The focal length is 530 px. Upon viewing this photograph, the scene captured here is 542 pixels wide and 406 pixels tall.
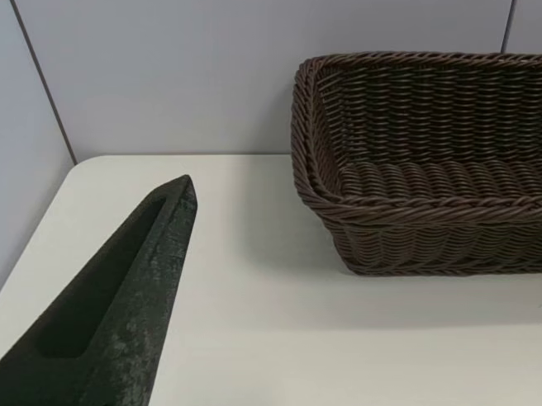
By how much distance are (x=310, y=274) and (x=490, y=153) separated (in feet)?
0.711

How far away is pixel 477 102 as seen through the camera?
0.456 m

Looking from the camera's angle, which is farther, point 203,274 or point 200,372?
point 203,274

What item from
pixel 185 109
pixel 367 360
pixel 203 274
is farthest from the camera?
pixel 185 109

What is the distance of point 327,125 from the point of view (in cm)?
46.5

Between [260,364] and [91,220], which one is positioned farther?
[91,220]

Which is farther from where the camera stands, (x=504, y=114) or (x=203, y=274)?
(x=504, y=114)

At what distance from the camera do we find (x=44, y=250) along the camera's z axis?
0.456 metres

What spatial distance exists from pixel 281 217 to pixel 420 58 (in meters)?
0.181

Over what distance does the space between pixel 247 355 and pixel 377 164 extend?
8.79 inches

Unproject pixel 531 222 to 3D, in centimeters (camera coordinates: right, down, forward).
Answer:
(16.0, 1.2, 30.7)

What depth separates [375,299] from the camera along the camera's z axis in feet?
1.264

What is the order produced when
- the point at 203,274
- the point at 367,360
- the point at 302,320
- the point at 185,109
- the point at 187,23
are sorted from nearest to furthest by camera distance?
the point at 367,360 → the point at 302,320 → the point at 203,274 → the point at 187,23 → the point at 185,109

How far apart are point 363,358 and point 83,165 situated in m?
0.340

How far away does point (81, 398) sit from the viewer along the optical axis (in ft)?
0.230

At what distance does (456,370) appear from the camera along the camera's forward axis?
1.097 feet

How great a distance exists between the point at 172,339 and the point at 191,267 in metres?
0.067

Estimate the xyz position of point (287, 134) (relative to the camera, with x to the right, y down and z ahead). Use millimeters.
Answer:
(17, -66, 519)

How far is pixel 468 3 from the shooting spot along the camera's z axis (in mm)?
420

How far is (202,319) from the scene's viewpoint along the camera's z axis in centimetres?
38.7

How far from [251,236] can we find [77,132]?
0.687 feet

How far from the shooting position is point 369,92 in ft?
1.505

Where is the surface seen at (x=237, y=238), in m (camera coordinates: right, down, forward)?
(-0.026, 0.029, 0.448)
